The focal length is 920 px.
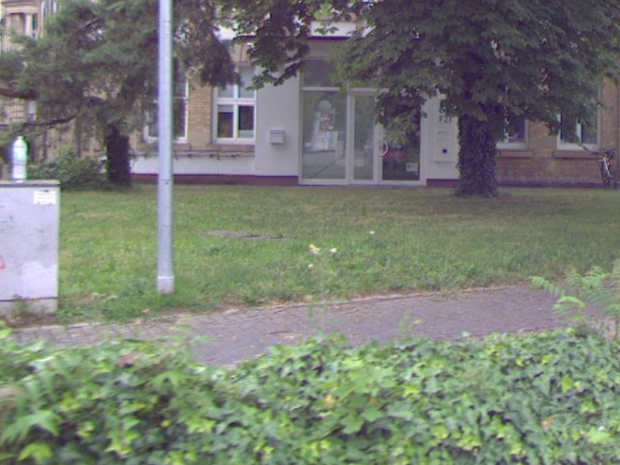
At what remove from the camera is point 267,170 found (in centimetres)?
2474

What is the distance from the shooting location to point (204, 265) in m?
8.80

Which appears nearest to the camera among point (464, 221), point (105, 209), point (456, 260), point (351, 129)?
point (456, 260)

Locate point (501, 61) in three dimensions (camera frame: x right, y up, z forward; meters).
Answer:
(2.73, 2.34, 12.90)

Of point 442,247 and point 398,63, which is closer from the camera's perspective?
point 442,247

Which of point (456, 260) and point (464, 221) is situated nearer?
point (456, 260)

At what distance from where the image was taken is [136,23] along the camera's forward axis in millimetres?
19149

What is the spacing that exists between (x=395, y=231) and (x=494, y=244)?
144 centimetres

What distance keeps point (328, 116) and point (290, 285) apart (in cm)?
1880

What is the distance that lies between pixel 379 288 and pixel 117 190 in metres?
11.9

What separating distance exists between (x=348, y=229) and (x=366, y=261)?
256 centimetres

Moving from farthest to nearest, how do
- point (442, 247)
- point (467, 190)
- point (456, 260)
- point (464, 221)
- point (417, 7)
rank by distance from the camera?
1. point (467, 190)
2. point (417, 7)
3. point (464, 221)
4. point (442, 247)
5. point (456, 260)

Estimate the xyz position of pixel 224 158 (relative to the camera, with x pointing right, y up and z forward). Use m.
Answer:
(-2.16, 1.91, 25.08)

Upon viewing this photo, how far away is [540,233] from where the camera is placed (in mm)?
10703

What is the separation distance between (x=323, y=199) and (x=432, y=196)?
6.53ft

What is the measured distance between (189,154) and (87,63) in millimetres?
5294

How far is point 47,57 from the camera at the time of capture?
768 inches

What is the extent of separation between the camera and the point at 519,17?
12848 mm

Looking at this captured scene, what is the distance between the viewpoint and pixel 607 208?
525 inches

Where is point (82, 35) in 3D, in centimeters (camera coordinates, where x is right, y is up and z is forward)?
(-486, 416, 2095)

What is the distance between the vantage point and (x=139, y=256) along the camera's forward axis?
353 inches

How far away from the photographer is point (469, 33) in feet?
40.3

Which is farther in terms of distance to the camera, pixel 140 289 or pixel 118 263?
pixel 118 263
